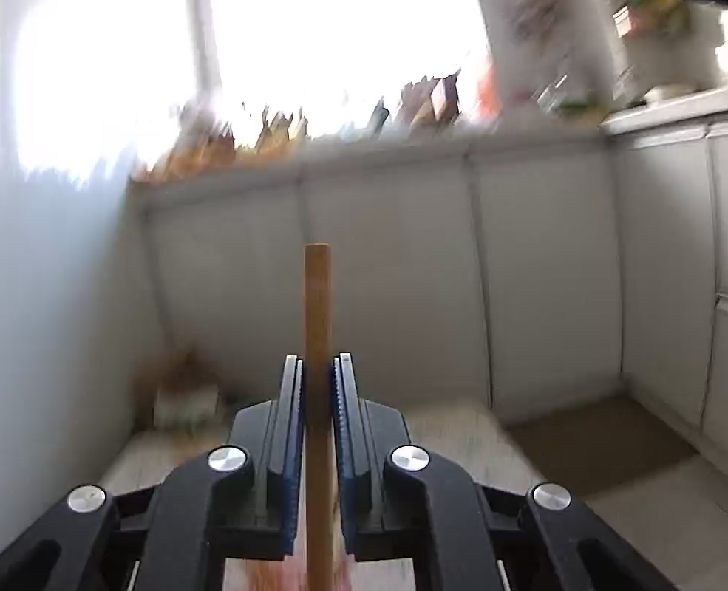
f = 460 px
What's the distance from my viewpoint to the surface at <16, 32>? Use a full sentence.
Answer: The depth of the surface at <16, 32> is 51.8 cm.
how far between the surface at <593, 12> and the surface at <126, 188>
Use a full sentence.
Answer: The surface at <593, 12> and the surface at <126, 188> sit about 155.6 cm from each other.
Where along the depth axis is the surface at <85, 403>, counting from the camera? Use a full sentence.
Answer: Measured from the camera, the surface at <85, 403> is 69.1 cm away.
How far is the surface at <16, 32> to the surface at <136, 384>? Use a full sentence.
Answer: The distance separating the surface at <16, 32> and the surface at <136, 384> is roughly 75.5 cm.
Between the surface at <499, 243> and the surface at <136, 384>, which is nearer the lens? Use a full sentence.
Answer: Comparing how far the surface at <136, 384> and the surface at <499, 243> are from the camera, the nearer is the surface at <136, 384>.
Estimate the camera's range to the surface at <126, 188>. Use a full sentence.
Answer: The z-distance from the camera to the surface at <126, 188> is 94.7 cm.
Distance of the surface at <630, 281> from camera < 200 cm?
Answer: Yes
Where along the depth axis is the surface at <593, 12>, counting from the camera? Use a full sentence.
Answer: From where the picture was taken, the surface at <593, 12> is about 119.2 cm away.
